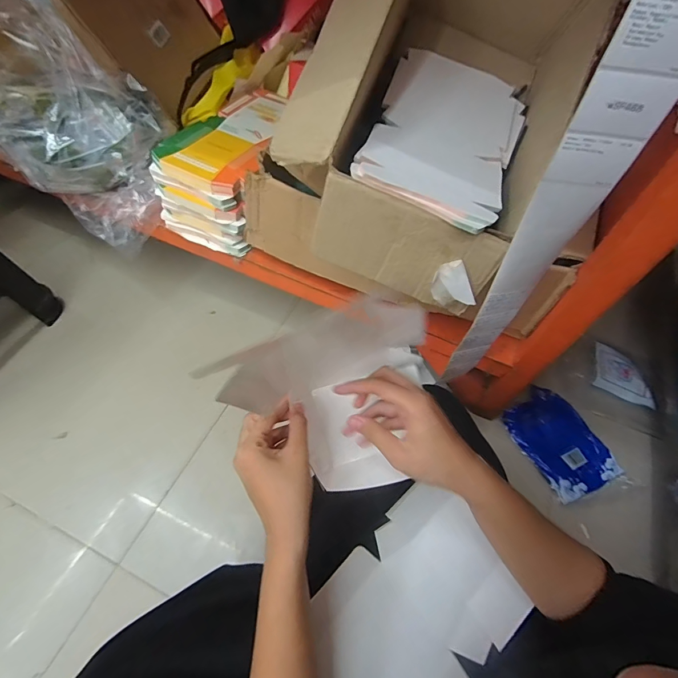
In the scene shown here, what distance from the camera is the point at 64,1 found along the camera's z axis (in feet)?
2.120

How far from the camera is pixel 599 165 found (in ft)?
1.040

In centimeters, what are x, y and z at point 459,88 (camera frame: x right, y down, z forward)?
(17.2, -35.9, 54.7)

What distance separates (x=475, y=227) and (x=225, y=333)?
59.0 cm

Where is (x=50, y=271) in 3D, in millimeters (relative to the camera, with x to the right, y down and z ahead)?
(-621, -144, 823)

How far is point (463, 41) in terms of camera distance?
60.0cm

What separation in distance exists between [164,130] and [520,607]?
92.9 cm

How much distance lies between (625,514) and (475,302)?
0.505 m

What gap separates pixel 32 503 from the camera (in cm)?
60.6

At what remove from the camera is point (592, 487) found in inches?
26.89

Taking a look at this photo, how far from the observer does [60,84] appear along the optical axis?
2.258 feet

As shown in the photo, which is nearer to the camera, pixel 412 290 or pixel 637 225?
pixel 637 225

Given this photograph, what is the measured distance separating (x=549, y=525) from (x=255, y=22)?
1.105 metres

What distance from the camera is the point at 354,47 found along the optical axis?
437 mm

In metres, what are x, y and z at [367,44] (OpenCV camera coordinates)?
(0.031, -0.326, 0.422)

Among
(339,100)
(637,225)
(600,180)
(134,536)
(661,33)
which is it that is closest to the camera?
(661,33)

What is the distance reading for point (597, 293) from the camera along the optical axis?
1.454ft

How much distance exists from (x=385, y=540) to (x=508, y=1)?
2.436 ft

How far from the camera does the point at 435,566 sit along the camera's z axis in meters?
0.452

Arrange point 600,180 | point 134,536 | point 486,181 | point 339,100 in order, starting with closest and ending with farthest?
1. point 600,180
2. point 339,100
3. point 486,181
4. point 134,536

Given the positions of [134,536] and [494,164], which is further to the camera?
[134,536]

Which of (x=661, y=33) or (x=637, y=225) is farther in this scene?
(x=637, y=225)

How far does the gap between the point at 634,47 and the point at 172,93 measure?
0.867m
